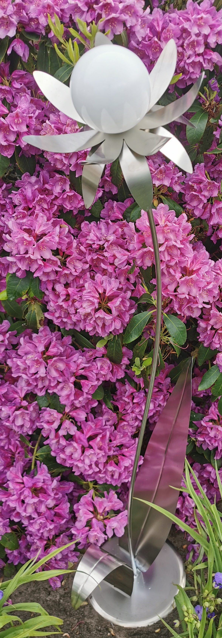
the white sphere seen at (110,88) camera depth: 0.77 m
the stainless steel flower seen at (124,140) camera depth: 0.86 m
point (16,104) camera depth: 1.28 m
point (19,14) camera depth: 1.18 m
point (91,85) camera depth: 0.77 m
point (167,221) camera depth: 1.27 m
